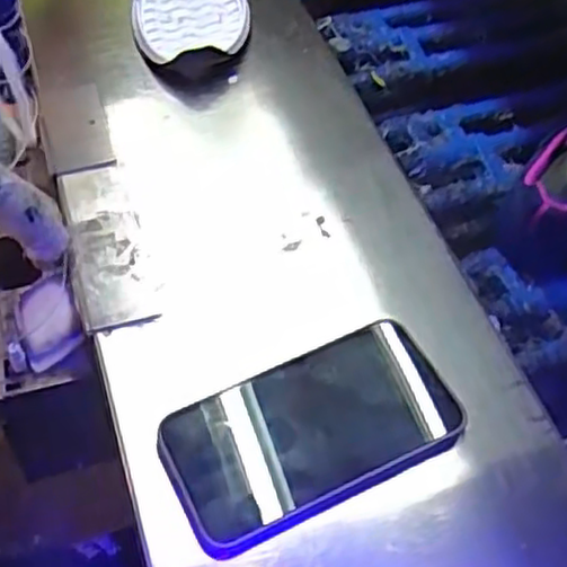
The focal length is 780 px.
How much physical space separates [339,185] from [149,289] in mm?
159

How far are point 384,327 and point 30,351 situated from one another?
234mm

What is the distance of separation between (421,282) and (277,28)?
10.96 inches

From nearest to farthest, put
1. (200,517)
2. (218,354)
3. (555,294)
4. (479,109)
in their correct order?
(200,517)
(218,354)
(555,294)
(479,109)

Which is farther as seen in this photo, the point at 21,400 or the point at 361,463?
the point at 21,400

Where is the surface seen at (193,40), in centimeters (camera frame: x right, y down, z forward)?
(-7.6, -20.5, 64.3)

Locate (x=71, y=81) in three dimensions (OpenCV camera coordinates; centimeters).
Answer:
(-17.3, -16.5, 61.7)

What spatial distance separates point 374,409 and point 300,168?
0.196m

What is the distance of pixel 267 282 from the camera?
1.720ft

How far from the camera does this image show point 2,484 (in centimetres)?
117.8

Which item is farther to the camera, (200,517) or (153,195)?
(153,195)

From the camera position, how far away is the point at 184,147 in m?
0.576

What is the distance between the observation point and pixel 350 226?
0.548m

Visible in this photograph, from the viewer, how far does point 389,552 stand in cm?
65.5

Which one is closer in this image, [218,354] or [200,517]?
[200,517]

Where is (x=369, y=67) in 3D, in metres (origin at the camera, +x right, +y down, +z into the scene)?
(0.077, -0.195, 0.706)

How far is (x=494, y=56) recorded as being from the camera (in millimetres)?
731

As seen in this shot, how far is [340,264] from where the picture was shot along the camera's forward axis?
53.5cm

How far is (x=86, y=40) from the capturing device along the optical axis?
64.7 cm

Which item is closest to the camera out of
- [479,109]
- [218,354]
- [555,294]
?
[218,354]

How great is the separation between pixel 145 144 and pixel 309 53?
0.580ft

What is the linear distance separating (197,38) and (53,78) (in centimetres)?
12.6

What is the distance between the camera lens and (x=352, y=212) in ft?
1.813
